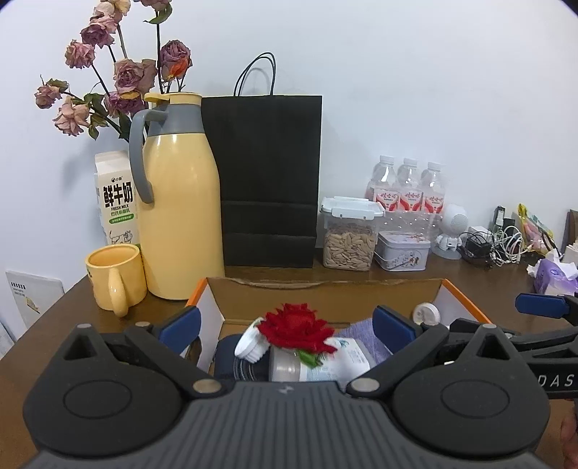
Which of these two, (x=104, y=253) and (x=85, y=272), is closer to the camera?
(x=104, y=253)

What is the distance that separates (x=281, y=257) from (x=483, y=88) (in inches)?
27.71

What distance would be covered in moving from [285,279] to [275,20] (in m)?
0.566

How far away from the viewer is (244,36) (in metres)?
0.469

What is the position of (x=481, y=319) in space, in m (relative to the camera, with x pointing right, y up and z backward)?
(0.220, -0.090, -0.239)

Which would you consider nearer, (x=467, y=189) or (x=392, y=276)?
(x=392, y=276)

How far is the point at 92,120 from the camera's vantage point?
0.366 m

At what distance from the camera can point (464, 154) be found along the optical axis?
1.850 feet

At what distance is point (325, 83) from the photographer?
51.4 cm

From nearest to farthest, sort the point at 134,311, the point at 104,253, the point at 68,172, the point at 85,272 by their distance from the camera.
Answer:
the point at 134,311 < the point at 104,253 < the point at 68,172 < the point at 85,272

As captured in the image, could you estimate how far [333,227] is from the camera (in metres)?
0.495

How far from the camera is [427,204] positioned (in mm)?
557

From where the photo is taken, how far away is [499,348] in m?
0.067

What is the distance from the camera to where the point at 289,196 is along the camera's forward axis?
1.594ft

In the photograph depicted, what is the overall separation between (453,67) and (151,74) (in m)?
0.683

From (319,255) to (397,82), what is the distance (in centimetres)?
44.5

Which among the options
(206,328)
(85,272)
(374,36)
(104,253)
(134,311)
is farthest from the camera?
(85,272)

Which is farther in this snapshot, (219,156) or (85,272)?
(85,272)

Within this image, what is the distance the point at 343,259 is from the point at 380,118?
33.1cm

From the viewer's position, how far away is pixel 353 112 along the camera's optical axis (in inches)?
21.14

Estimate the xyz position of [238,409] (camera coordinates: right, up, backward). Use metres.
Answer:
(-0.011, -0.037, -0.051)

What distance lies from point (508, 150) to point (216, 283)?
826 millimetres

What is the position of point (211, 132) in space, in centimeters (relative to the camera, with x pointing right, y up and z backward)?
(-14.1, 20.0, -45.6)
